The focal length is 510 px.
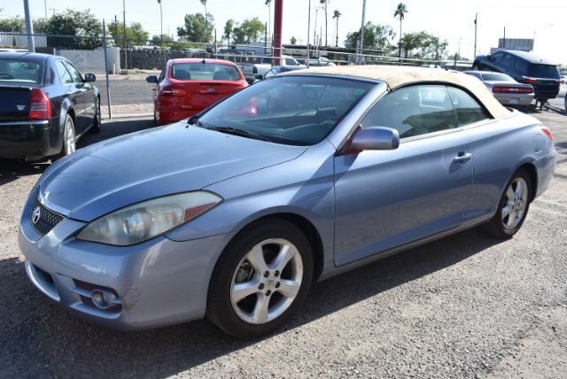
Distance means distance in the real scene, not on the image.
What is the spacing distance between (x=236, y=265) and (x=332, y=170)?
2.79 ft

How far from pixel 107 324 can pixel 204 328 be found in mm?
662

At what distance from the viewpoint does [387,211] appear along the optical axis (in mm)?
3408

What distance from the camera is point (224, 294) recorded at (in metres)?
2.68

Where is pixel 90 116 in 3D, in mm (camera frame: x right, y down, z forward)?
(-3249, -1232, 8617)

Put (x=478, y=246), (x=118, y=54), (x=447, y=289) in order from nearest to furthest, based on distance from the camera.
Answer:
1. (x=447, y=289)
2. (x=478, y=246)
3. (x=118, y=54)

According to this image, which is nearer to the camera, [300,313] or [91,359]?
[91,359]

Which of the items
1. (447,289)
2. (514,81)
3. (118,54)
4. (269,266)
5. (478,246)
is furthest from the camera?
(118,54)

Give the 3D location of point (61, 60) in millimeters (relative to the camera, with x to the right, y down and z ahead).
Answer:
(-3318, -1927, 7641)

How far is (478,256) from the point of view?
4.39m

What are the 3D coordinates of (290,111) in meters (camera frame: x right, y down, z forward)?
(0.05, -0.57, 3.74)

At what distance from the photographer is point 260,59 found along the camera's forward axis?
26812mm

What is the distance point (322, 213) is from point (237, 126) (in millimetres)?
1033

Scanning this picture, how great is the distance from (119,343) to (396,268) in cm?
220

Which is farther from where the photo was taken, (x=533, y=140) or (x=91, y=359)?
(x=533, y=140)

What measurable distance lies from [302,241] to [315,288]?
0.80 m

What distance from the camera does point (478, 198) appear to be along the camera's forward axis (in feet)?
13.6

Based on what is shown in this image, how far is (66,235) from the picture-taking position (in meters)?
2.56

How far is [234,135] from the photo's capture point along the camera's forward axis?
343 centimetres

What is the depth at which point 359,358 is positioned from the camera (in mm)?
2822

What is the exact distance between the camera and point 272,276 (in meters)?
2.89

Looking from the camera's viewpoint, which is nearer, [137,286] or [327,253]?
[137,286]

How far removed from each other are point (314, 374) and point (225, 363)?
1.56ft
